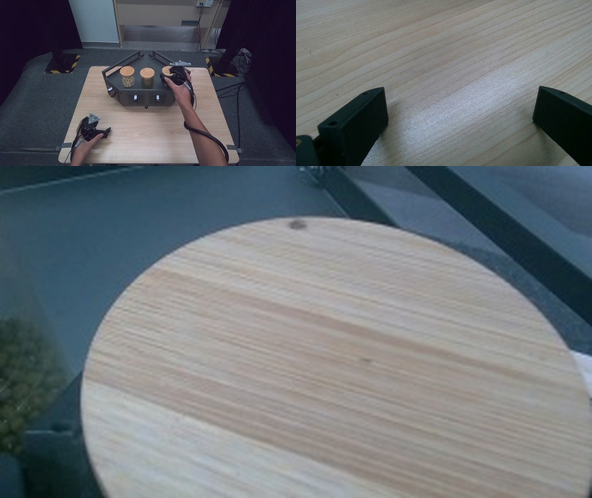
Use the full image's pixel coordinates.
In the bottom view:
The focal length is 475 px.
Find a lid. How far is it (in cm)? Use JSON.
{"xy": [338, 397], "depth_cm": 7.3}
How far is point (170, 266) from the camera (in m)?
0.092
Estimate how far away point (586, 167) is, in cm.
167.0
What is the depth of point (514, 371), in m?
0.076
